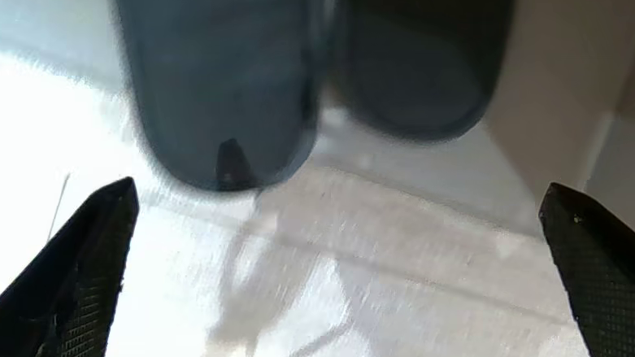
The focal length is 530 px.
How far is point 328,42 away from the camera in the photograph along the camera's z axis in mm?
232

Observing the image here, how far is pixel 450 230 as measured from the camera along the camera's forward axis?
1.148 feet

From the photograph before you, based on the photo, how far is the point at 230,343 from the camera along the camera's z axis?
1.052 feet

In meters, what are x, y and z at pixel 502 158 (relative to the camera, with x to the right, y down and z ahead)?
(0.093, -0.009, 0.270)

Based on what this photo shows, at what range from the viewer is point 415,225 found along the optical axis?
0.343m

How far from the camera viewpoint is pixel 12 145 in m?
0.281

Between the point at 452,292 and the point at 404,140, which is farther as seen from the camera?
the point at 452,292

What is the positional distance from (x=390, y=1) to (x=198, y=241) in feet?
0.557

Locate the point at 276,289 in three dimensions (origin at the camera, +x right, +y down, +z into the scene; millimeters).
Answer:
(-26, 69, 324)

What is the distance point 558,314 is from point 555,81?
186mm

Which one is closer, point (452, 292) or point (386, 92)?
point (386, 92)

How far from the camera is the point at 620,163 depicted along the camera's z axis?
27.6 centimetres

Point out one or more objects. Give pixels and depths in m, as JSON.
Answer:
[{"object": "slippers", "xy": [235, 83], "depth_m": 0.219}, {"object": "shoe shelf", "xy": [593, 65], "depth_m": 0.278}]

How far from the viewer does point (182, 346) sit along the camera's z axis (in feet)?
1.029

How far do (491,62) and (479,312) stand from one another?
182 mm

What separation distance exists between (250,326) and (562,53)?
0.231m

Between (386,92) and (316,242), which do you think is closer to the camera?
(386,92)

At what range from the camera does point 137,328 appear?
30.6cm
